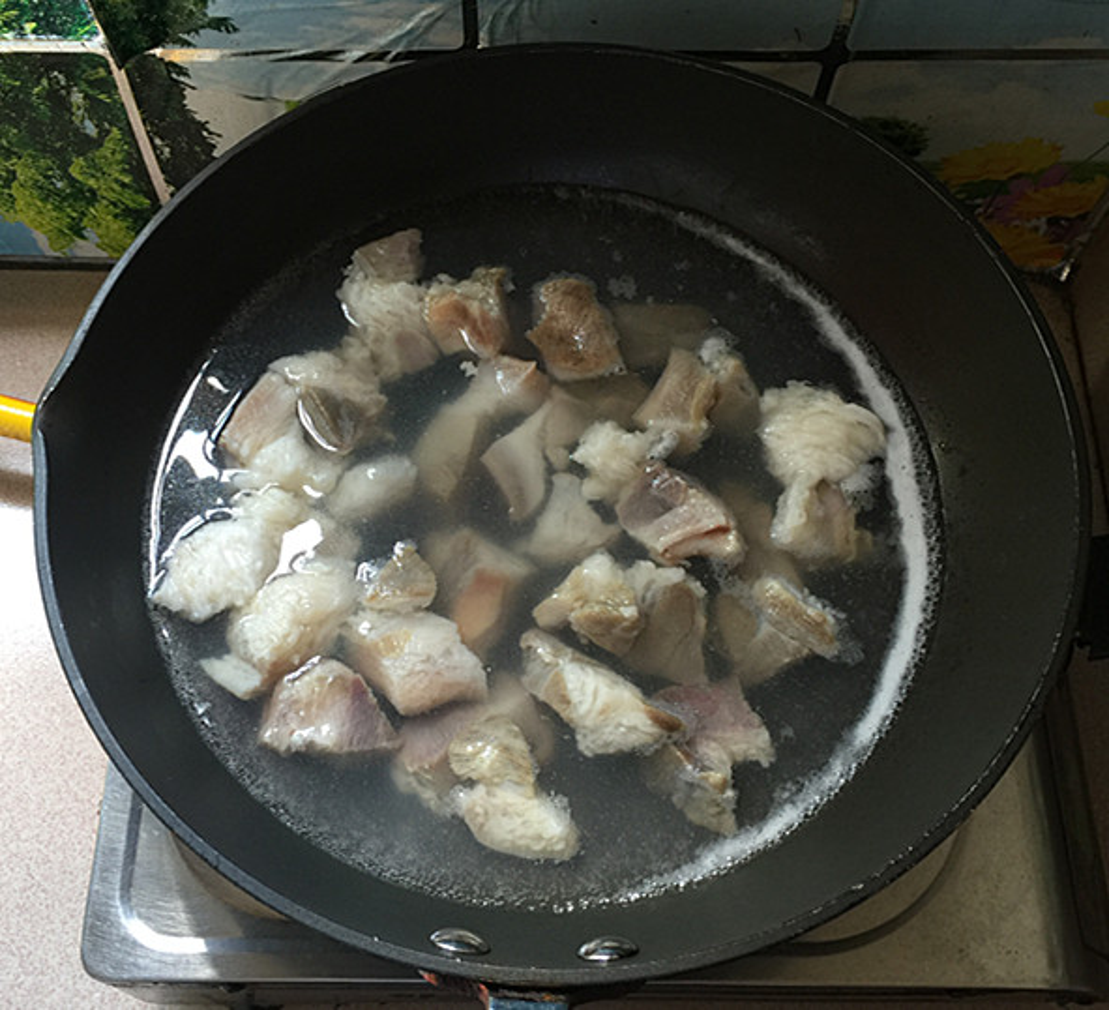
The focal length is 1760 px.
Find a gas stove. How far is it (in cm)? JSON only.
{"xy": [870, 949], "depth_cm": 54.2}
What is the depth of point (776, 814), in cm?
54.2
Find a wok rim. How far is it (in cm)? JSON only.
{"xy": [632, 965], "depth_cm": 46.7}
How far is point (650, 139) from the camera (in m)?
0.620
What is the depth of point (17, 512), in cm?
64.4
